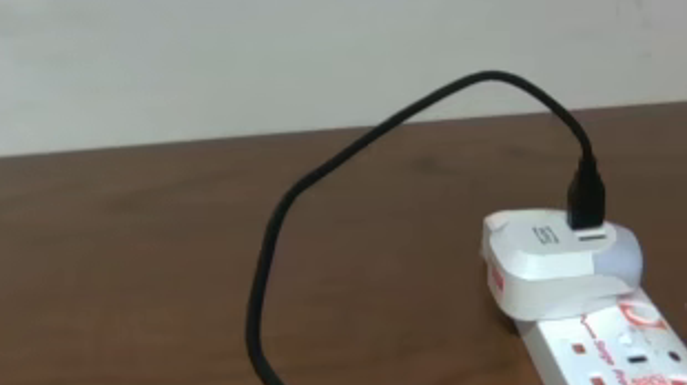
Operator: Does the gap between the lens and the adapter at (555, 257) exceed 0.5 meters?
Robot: no
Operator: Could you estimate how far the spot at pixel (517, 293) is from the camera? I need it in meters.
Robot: 0.338 meters
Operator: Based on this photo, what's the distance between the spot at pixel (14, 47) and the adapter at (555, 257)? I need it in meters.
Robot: 0.456 meters
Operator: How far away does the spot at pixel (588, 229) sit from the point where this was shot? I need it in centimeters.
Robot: 34.9 centimeters
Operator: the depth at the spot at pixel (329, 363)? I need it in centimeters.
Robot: 36.1 centimeters
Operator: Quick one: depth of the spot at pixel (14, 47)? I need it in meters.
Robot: 0.573 meters
